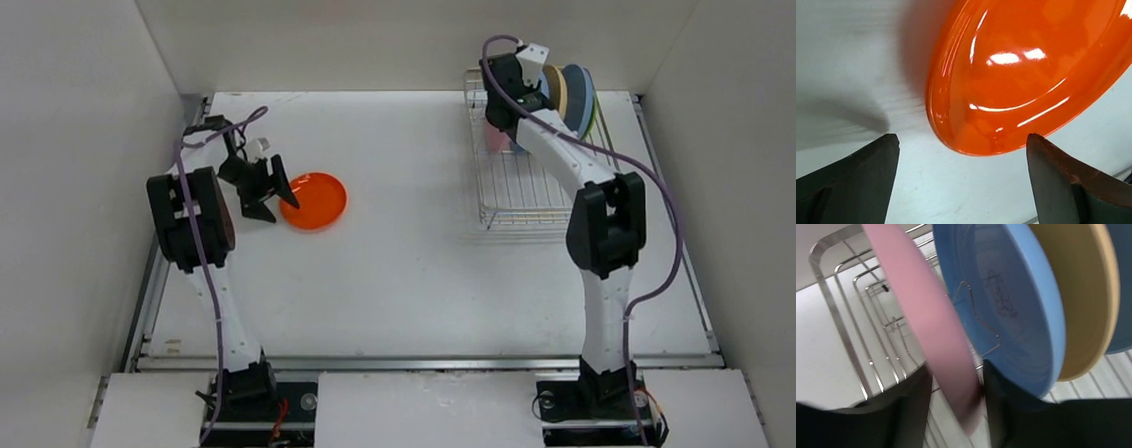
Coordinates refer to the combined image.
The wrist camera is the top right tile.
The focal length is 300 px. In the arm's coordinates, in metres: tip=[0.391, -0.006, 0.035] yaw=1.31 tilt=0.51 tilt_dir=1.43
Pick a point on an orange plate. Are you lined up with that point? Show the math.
Orange plate: at (1054, 34)
Where the gripper would land: (954, 130)
Offset right in the image ≈ 0.065 m
Offset up in the image ≈ 0.031 m
Image right, in the arm's axes = (cos(yaw), sin(yaw)) = (cos(1.31), sin(1.31)) = (0.258, 0.966)
Image up, in the arm's axes = (-sin(yaw), cos(yaw)) = (-0.966, 0.258)
Move = offset right × image right + offset up × image up = 0.065 × (0.258, 0.966) + 0.031 × (-0.966, 0.258) = (-0.013, 0.071) m
Goal = tip + move = (0.391, -0.006) + (-0.013, 0.071) = (0.378, 0.065) m
Distance to move = √((-0.013)² + 0.071²) = 0.072 m
Lined up (within 0.02 m)? 0.072 ≥ 0.02, so no
